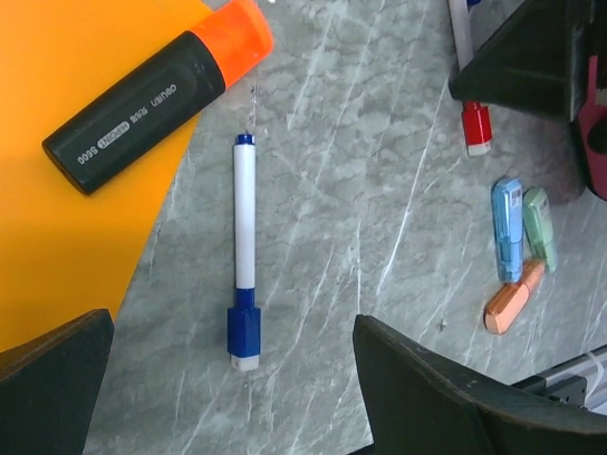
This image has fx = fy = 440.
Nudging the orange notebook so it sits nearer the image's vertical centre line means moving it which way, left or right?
right
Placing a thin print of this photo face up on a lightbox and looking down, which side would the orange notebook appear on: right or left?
left
